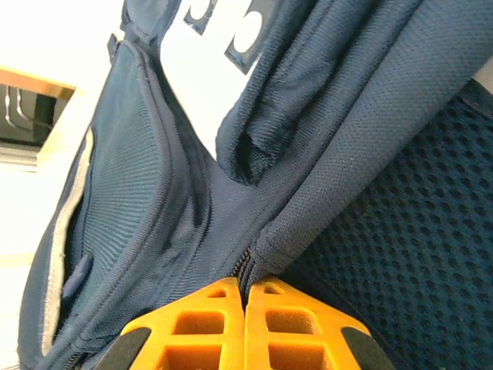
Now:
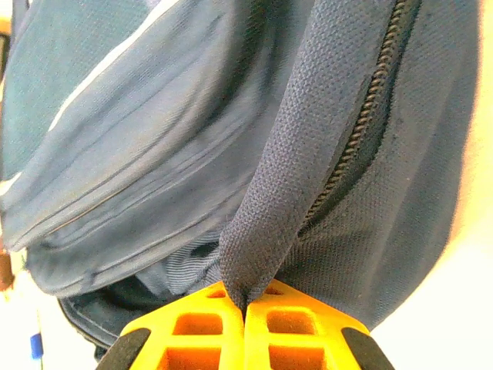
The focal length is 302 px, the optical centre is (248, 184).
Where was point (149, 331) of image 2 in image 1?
on the gripper
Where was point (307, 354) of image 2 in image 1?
on the gripper
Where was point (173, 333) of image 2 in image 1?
on the gripper
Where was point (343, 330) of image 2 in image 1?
on the gripper
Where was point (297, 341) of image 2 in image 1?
on the gripper
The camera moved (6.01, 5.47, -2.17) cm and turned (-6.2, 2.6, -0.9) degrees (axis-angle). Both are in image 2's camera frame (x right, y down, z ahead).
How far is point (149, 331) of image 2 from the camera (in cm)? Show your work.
Same point in image 1: it moves with the camera, so can't triangulate
Depth by eye: about 6.2 cm
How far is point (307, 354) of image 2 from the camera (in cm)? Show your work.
Same point in image 1: it moves with the camera, so can't triangulate
Depth by eye: about 6.0 cm
